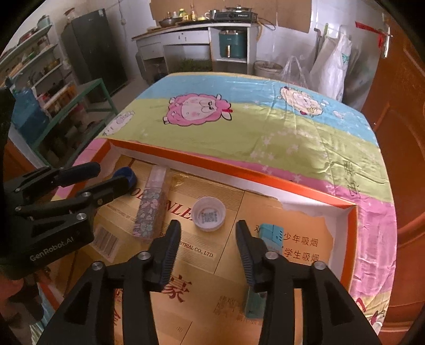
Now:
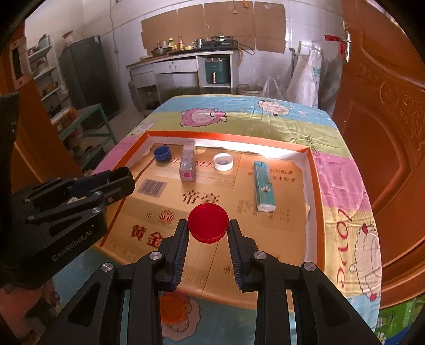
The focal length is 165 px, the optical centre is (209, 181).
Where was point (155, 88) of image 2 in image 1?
[163, 60]
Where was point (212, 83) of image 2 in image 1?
[227, 56]
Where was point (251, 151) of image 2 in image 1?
[261, 193]
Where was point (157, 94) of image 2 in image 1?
[165, 66]
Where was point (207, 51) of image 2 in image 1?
[221, 22]
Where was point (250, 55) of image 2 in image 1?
[270, 30]
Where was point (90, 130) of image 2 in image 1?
[94, 105]
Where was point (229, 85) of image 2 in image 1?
[245, 61]
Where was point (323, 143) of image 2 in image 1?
[365, 175]
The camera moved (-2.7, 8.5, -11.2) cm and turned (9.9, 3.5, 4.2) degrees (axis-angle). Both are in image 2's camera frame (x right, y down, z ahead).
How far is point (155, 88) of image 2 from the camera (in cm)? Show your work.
Same point in image 1: (163, 60)
Lens distortion: too large to triangulate
Depth by eye ≈ 162.6 cm
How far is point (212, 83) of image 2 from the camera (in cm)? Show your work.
Same point in image 1: (227, 56)
Lens distortion: too large to triangulate
Depth by eye ≈ 144.6 cm
